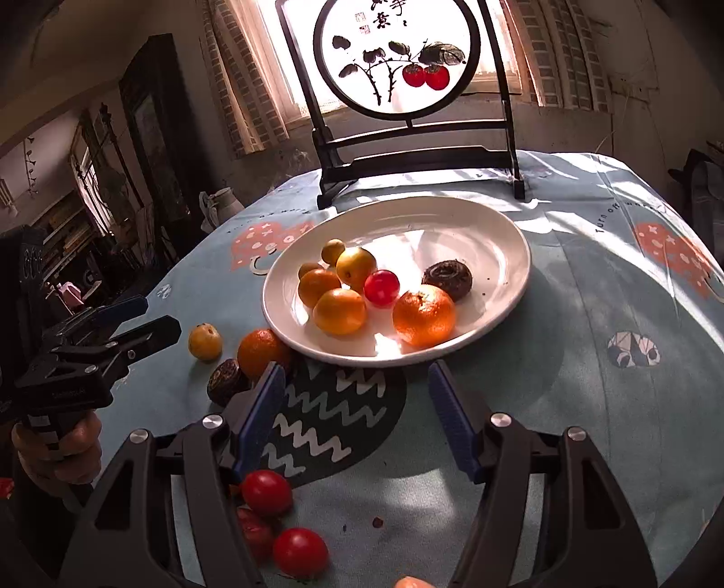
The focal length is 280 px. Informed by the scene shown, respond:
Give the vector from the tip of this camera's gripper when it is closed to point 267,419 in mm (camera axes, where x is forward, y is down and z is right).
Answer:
(-36, 10, -35)

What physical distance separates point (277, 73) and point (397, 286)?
4.468 feet

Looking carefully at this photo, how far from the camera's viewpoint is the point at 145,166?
133.1 cm

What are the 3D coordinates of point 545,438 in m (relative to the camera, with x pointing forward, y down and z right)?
(0.068, 0.048, 0.062)

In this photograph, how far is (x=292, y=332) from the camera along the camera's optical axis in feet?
0.737

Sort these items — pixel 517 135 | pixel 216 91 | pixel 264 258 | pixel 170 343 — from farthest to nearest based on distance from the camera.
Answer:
pixel 216 91 > pixel 517 135 > pixel 264 258 > pixel 170 343

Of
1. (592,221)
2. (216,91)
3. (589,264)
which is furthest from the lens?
(216,91)

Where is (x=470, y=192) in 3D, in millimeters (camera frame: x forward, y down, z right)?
(381, -156, 170)

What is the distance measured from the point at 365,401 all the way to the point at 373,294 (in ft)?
0.299

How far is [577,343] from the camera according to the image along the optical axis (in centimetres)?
15.3

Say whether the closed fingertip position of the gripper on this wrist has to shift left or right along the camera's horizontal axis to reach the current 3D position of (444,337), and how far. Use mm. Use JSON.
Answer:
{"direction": "right", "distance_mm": 56}

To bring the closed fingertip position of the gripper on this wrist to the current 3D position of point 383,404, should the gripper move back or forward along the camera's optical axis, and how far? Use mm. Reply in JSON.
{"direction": "forward", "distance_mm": 47}

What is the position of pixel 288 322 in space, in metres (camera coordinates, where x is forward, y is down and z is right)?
(0.238, 0.024, -0.062)

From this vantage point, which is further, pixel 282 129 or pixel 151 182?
pixel 151 182

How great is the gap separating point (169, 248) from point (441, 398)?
2182 mm

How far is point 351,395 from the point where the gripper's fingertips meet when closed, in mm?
70

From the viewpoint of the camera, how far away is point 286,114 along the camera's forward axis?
3.525 ft

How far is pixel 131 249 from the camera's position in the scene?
2.229 meters

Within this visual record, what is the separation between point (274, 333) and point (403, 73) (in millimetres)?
440

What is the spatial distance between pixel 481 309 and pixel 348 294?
0.349 feet

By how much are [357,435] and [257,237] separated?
14.86 inches

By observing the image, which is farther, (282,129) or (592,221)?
(282,129)

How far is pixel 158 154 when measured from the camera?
1.224m

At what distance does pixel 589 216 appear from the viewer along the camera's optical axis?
253 mm

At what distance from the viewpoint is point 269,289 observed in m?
0.265

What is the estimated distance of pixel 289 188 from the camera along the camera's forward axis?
665 mm

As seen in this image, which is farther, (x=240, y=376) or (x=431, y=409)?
(x=240, y=376)
